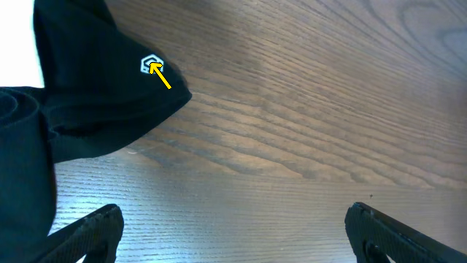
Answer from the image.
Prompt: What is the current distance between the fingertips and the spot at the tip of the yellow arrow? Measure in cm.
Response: 14.5 centimetres

